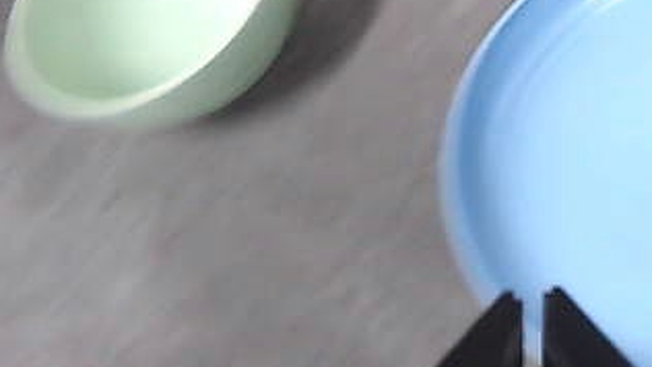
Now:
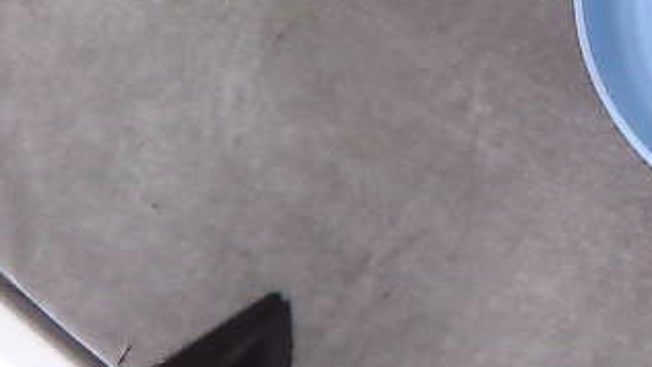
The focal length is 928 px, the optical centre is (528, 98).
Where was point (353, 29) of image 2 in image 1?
[241, 231]
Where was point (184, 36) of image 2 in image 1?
[72, 248]
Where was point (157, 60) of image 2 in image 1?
[44, 275]
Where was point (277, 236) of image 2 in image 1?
out of view
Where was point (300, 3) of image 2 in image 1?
[188, 209]
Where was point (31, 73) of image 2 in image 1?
out of view
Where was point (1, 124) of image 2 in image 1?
out of view
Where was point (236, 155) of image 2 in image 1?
[124, 364]
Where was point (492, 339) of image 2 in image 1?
out of view
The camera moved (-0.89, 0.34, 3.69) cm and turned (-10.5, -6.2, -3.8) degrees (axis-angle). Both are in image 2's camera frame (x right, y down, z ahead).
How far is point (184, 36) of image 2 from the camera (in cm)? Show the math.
In image 1: (72, 248)
Lens distortion: small
Without the rotation = (72, 248) rotated by (10.5, 6.2, 3.8) degrees = (192, 48)
Shift in y = 48 − 36 = 12 px
Pixels from centre = 48 − 98 = -50 px
Depth = (focal length × move down − pixels from centre × move ahead) ÷ shift = (928 × 0.34 − (-50) × 3.69) ÷ 12 = (315.52 − (-184.5)) ÷ 12 = 500.02 ÷ 12 = 41.7 cm
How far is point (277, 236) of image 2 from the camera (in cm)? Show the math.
In image 1: out of view, so can't triangulate
Depth by eye ≈ 36.1 cm
